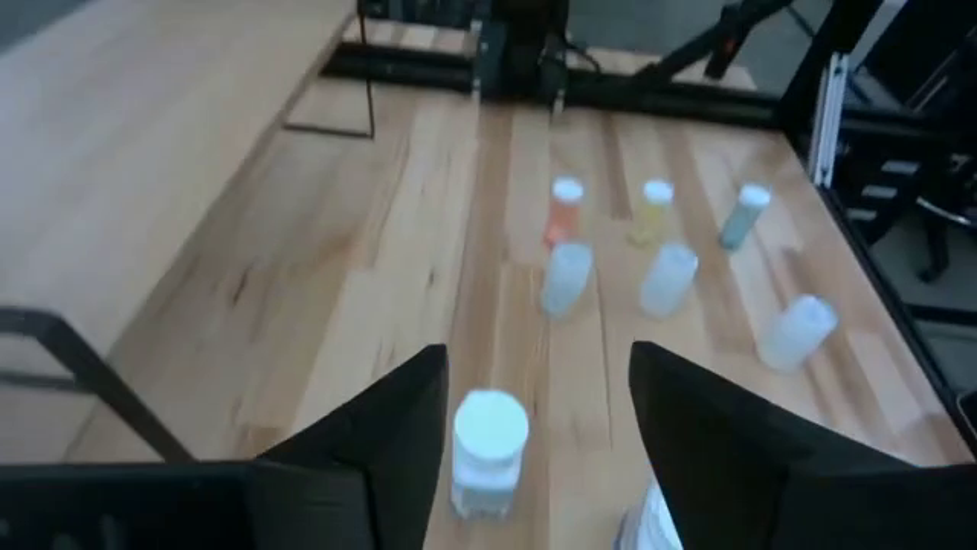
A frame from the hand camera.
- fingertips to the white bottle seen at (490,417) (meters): 0.160
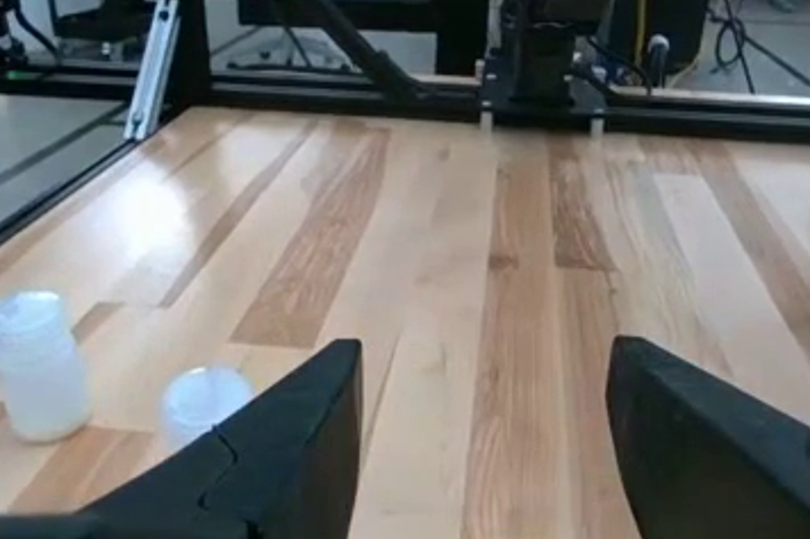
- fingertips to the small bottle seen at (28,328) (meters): 0.257
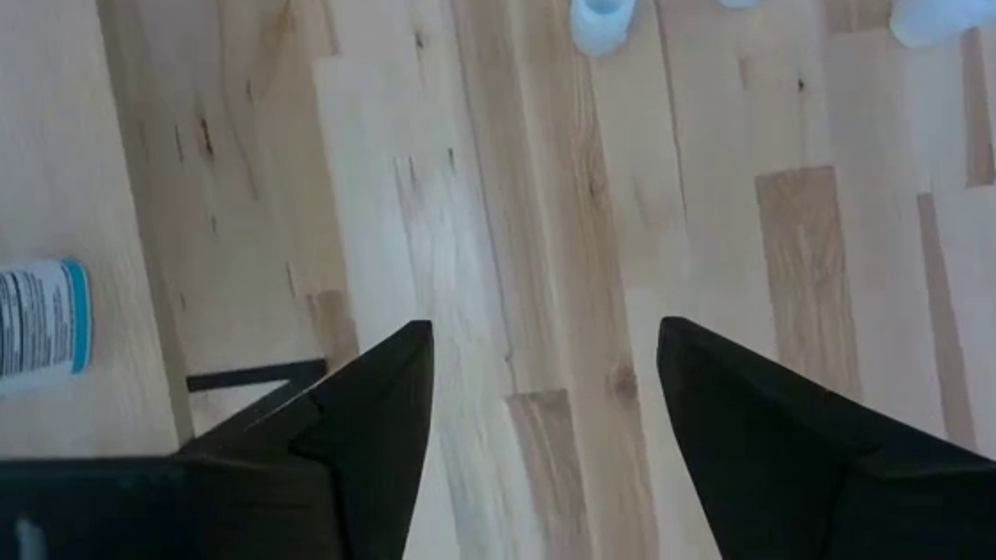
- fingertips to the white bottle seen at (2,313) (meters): 0.205
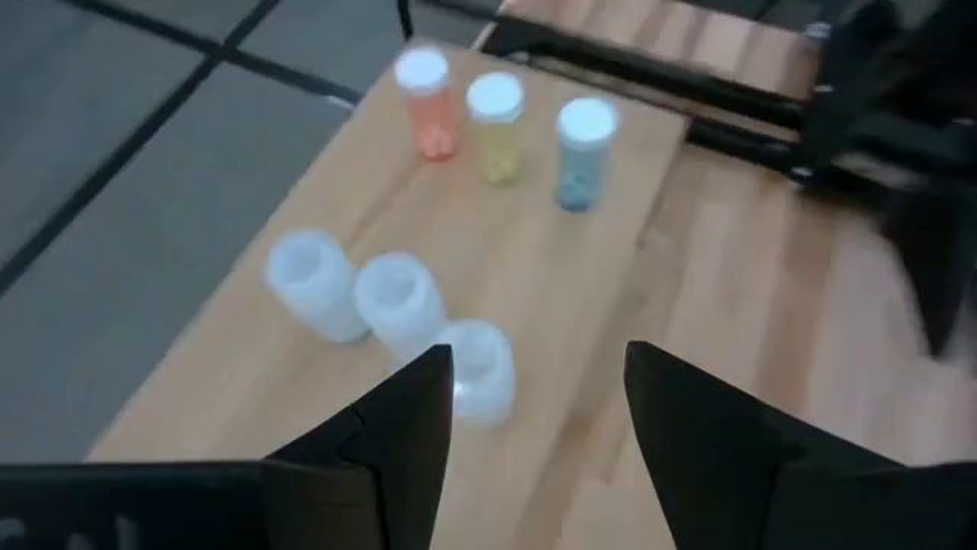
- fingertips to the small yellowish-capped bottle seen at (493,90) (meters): 0.167
